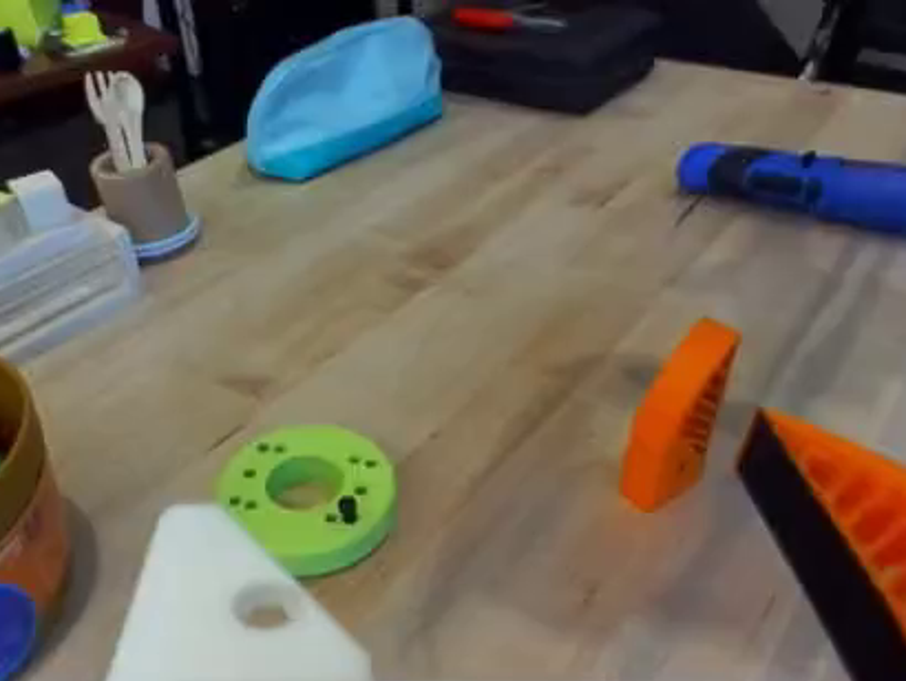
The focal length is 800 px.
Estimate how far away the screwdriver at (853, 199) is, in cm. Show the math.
Actual size ≈ 4.1 cm
Endpoints: (850, 221), (859, 162)
Size in the image = √((859 − 850)² + (221 − 162)²) = 60 px
Distance = focal length × actual size / size in the image = 800 × 4.1 / 60 = 54.7 cm
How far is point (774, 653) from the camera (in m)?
0.32
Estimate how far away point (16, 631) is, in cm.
32.1
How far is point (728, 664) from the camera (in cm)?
32.2
